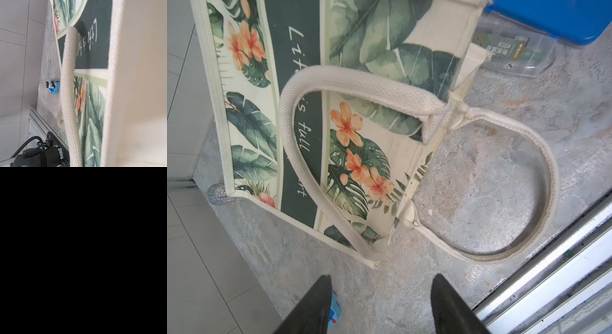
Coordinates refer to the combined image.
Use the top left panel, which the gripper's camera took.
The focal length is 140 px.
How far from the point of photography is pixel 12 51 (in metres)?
0.627

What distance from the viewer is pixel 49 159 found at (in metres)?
0.438

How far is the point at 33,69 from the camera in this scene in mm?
687

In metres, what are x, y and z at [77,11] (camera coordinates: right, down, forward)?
(-0.005, -0.058, 0.133)

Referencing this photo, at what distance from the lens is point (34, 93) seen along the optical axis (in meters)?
0.716

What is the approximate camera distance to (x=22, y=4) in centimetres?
61.4

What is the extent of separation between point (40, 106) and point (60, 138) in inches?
7.81

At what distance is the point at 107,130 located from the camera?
74 millimetres

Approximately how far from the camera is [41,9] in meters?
0.653

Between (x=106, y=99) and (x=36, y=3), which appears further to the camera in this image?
(x=36, y=3)

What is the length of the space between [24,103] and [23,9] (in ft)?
1.229

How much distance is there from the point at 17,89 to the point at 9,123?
0.159 meters

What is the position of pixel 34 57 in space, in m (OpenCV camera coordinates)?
(-0.217, -0.103, 0.678)

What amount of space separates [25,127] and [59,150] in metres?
0.329

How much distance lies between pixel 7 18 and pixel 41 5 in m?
0.144

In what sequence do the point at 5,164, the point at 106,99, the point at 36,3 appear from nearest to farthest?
the point at 106,99, the point at 5,164, the point at 36,3

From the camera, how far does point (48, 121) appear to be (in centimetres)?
58.5

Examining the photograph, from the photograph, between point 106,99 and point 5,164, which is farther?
point 5,164

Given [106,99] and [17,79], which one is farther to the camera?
[17,79]

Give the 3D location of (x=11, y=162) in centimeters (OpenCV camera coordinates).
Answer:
(-19.9, 20.8, 38.8)

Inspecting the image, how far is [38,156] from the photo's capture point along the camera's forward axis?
40.6 cm

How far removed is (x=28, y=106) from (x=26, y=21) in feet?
1.157

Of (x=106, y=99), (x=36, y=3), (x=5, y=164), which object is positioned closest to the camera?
(x=106, y=99)
